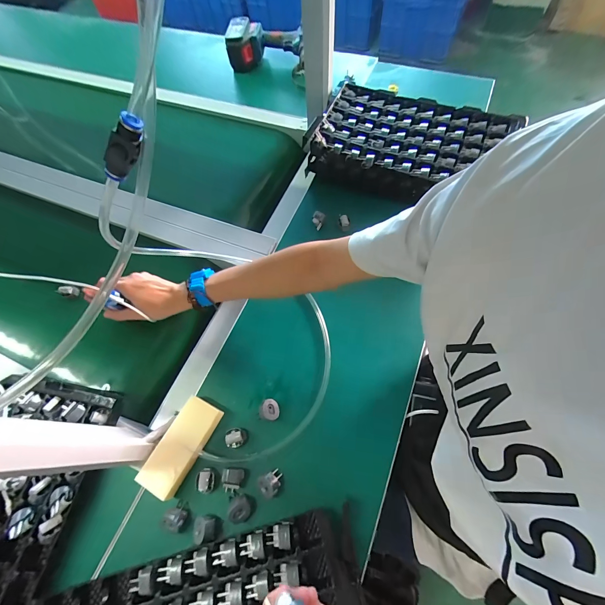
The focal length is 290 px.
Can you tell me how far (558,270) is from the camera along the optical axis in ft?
0.612

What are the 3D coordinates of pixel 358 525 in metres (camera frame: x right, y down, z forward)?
(0.069, 0.276, 0.364)

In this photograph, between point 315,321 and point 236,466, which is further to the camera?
point 315,321

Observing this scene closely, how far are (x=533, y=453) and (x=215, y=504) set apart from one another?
0.362m

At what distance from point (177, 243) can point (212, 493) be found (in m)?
0.430

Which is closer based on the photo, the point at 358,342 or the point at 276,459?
the point at 276,459

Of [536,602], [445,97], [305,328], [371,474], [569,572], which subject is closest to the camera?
[569,572]

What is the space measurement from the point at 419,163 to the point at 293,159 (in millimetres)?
324

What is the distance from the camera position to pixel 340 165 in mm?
560

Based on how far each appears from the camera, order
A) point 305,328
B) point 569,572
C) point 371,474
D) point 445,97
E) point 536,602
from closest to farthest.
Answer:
point 569,572 < point 536,602 < point 371,474 < point 305,328 < point 445,97

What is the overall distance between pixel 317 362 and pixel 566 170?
354 mm

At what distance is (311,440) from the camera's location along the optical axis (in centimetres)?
41.2

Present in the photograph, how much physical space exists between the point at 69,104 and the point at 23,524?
1252mm

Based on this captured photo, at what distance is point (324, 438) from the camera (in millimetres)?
415

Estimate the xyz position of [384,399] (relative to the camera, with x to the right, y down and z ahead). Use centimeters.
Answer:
(12.0, 14.1, 42.9)

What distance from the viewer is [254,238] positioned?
563mm

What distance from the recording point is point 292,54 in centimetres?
77.9

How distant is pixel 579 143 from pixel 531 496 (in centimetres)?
24.7

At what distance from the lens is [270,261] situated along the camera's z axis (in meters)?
0.400

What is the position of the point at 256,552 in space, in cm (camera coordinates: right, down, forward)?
(-5.4, 29.2, 34.3)

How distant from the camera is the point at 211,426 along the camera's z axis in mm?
414

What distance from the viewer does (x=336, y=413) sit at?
427mm

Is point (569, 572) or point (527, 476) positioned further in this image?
point (527, 476)
